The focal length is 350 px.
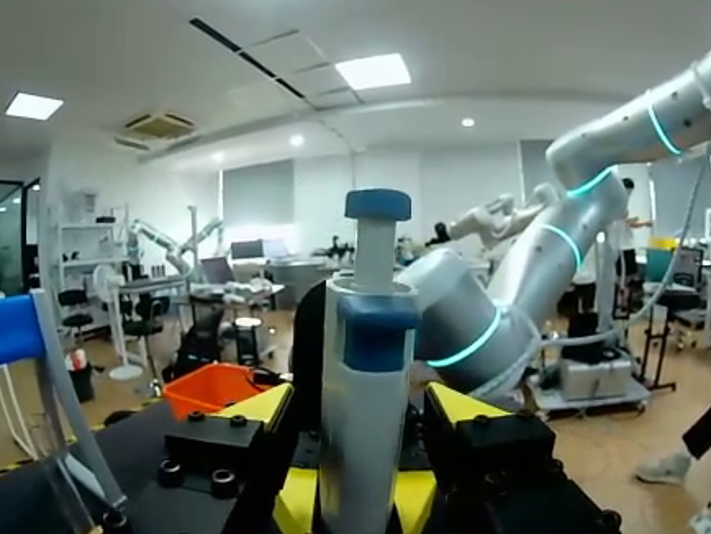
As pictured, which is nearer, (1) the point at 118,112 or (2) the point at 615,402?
(2) the point at 615,402

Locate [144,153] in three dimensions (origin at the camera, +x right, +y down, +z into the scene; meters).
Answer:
(-3.286, -1.753, 4.496)

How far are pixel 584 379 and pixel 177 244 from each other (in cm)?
312.4

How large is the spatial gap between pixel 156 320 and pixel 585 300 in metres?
4.622

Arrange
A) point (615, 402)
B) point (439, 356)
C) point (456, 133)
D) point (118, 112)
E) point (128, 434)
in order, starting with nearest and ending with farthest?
1. point (439, 356)
2. point (128, 434)
3. point (615, 402)
4. point (118, 112)
5. point (456, 133)

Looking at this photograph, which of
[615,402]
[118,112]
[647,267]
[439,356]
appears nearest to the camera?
[439,356]

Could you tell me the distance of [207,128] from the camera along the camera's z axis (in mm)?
4039

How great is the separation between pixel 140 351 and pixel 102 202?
2504 millimetres

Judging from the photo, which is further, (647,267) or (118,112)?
(118,112)

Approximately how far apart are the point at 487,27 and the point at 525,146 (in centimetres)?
306.5

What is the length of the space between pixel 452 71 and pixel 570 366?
8.933 feet

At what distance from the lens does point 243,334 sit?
281.4 cm

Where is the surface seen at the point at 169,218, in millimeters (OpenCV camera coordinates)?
(-3172, -807, 5297)

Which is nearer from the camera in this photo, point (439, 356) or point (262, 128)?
point (439, 356)

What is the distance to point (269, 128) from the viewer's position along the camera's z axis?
3.986 metres

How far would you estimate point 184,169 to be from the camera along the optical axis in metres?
5.498

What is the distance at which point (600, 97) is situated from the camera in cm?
287.1

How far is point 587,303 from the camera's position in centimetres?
369.8

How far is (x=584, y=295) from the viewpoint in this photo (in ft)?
12.135

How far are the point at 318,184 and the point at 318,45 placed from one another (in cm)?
321.6

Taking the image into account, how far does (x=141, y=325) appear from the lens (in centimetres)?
217.7

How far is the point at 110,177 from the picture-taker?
161.71 inches

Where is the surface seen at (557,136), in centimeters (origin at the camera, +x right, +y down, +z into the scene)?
(304.6, -194.3, 433.2)
